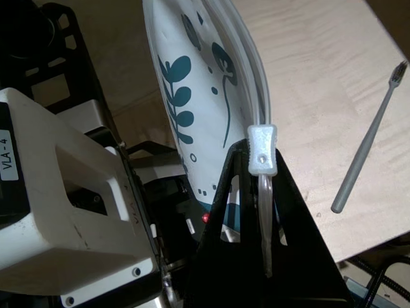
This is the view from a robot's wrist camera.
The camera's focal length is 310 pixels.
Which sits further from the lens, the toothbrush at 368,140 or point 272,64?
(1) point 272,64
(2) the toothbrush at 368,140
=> (1) point 272,64
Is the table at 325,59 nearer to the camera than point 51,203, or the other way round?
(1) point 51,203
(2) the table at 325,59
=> (1) point 51,203
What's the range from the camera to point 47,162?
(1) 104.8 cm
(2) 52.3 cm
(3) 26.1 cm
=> (3) 26.1 cm
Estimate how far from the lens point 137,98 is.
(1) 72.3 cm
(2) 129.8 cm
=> (2) 129.8 cm
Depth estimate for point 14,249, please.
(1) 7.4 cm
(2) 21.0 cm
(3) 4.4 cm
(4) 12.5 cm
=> (2) 21.0 cm
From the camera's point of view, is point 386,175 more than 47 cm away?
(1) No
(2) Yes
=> (1) No
